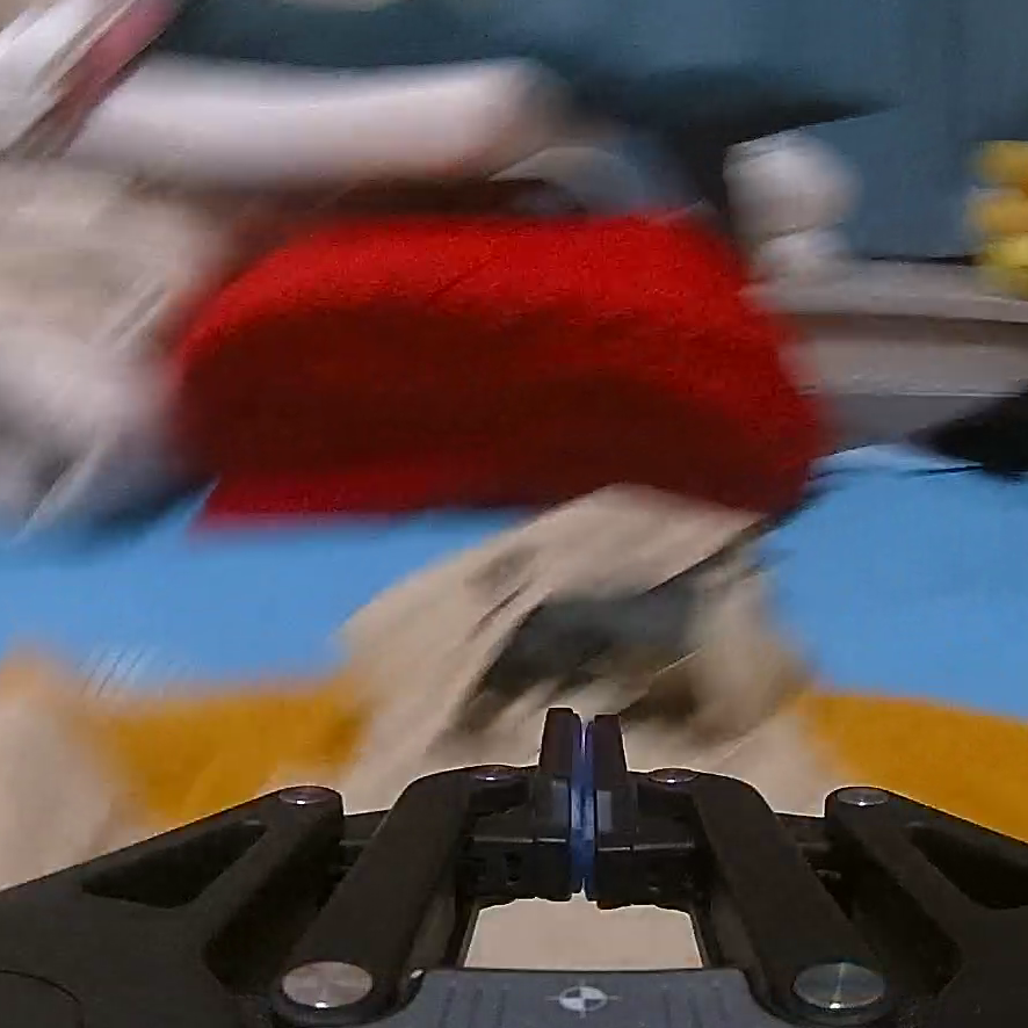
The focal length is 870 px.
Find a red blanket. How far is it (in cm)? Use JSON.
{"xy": [499, 360], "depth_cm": 67.1}
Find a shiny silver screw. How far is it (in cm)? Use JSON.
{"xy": [325, 984], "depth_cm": 5.6}
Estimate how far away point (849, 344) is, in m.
1.148
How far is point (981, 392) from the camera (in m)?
1.112
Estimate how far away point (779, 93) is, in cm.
73.2
